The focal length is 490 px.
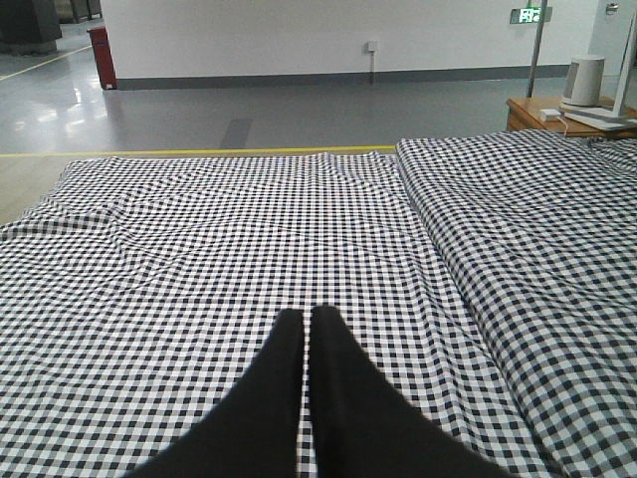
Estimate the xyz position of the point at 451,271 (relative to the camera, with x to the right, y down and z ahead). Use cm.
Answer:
(26.3, 9.8, 90.1)

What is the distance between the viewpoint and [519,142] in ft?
4.315

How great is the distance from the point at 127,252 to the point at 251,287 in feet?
1.004

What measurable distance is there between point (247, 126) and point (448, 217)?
9.170 feet

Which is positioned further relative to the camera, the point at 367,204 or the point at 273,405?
the point at 367,204

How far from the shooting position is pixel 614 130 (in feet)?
5.384

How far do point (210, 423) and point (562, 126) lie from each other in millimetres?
1885

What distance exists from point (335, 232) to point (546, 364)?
0.540 meters

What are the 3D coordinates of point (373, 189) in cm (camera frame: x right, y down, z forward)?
(17.4, -7.3, 128.0)

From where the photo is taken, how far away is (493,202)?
104.9 centimetres

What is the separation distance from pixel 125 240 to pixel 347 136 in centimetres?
245.5

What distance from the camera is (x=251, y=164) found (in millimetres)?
1484

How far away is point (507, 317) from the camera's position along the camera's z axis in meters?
0.710

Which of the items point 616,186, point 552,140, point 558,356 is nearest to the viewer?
point 558,356

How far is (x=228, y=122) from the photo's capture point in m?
3.745

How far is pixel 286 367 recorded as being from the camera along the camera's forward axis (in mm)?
88

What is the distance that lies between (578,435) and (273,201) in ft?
2.752

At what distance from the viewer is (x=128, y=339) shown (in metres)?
0.791

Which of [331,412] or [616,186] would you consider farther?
[616,186]

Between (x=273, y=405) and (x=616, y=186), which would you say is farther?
(x=616, y=186)

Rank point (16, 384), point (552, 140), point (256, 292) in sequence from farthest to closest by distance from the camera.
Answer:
1. point (552, 140)
2. point (256, 292)
3. point (16, 384)

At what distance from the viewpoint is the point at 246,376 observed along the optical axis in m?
0.085

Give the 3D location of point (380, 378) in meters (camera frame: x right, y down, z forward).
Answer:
(0.012, 0.027, 0.083)
